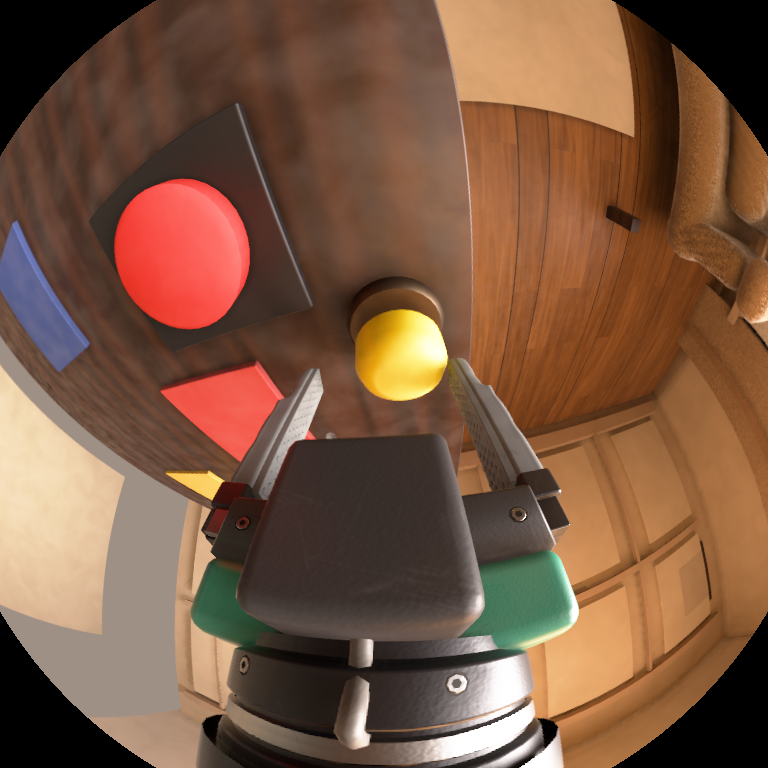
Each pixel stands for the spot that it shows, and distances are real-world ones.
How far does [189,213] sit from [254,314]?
0.08 metres

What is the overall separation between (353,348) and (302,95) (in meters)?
0.18

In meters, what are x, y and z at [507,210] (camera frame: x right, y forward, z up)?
(0.446, 0.760, 0.627)

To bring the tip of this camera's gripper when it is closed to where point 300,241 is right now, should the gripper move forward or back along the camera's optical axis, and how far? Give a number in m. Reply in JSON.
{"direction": "back", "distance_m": 0.026}

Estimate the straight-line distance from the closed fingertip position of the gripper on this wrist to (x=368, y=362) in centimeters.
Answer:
2.5

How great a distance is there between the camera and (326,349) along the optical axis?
0.693 feet

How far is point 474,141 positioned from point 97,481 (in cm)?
546.9

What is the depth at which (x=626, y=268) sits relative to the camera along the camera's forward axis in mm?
881

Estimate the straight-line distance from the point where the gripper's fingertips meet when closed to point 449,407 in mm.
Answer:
138

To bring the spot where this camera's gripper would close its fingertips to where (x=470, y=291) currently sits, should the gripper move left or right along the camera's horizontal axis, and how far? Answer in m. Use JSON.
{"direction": "right", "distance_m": 0.062}

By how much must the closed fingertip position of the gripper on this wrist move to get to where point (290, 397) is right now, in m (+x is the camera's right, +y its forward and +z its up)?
(-0.048, -0.036, -0.012)

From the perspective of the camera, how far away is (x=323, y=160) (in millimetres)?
107

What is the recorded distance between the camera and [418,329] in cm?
14.2

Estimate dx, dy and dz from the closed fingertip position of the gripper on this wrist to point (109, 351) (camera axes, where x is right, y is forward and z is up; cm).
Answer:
(-29.5, 1.1, 2.9)

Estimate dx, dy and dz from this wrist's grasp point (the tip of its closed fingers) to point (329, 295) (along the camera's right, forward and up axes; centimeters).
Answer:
(-3.7, 0.6, 5.5)

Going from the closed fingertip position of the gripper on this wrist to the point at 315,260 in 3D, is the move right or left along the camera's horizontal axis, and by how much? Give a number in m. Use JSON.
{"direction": "left", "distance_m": 0.043}

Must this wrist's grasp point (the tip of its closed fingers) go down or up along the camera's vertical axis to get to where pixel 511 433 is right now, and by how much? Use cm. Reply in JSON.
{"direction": "down", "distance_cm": 2.4}

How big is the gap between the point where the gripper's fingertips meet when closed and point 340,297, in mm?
62

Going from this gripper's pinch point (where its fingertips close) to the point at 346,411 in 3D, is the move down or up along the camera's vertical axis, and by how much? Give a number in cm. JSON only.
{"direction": "down", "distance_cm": 3.4}

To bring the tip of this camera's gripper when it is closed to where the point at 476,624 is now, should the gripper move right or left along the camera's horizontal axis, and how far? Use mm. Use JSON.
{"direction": "right", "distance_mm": 16}
